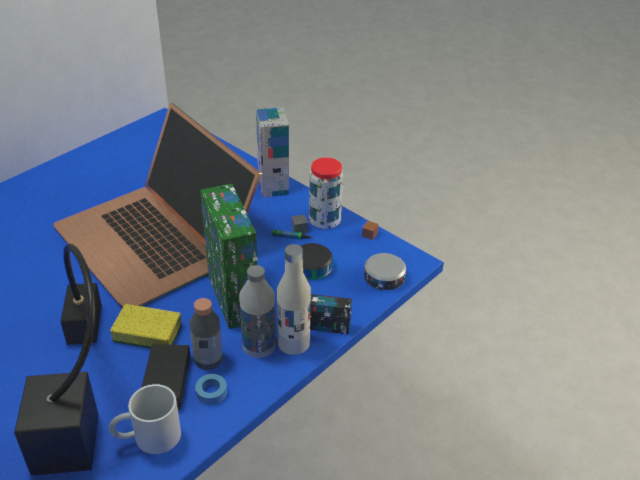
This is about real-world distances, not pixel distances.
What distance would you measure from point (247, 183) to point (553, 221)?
193.2 cm

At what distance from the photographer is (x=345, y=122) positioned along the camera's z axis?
3.69 meters

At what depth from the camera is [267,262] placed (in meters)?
1.62

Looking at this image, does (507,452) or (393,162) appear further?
(393,162)

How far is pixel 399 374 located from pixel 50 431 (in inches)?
59.07

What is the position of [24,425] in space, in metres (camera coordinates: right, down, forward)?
(-0.445, 0.279, 1.149)

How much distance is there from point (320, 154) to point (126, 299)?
6.770 ft

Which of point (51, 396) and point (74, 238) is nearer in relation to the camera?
point (51, 396)

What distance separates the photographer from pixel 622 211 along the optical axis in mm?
3191

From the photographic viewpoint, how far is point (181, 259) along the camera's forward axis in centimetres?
160.2

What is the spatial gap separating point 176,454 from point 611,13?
14.573ft

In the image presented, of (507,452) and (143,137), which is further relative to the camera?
(507,452)

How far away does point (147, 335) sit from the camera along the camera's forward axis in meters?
1.41

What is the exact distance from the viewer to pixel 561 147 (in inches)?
140.25

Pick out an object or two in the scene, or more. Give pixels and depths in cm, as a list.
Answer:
- box (227, 247): 134.0 cm

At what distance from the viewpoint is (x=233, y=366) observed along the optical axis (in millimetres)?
1398

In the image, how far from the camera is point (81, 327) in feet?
4.60

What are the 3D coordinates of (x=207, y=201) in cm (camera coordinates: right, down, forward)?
(-20.8, -7.1, 141.0)
